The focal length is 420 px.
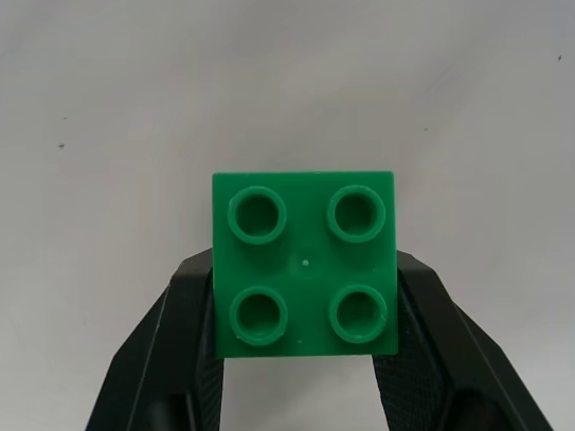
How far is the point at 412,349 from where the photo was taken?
2.66 inches

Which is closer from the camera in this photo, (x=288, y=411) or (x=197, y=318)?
(x=197, y=318)

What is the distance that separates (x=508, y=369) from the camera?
0.205 ft

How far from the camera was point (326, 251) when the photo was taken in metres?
0.074

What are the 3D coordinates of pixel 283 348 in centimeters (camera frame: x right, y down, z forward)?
(-0.1, 2.3, 7.3)

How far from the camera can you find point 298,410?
3.72 inches

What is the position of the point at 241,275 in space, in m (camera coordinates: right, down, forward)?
(-0.008, 0.011, 0.074)

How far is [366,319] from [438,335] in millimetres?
14

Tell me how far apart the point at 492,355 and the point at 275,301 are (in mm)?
34

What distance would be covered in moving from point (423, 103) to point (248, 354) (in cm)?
8.7

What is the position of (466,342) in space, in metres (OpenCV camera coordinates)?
(0.027, 0.019, 0.063)

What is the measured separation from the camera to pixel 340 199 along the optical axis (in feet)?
0.247

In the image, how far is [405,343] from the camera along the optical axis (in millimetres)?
71

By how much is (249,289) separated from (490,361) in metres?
0.039

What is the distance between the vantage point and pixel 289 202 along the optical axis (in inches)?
2.96

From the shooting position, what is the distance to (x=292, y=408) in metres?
0.094

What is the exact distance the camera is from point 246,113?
0.119 m

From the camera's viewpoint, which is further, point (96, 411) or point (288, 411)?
point (288, 411)

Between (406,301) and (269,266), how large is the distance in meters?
0.024
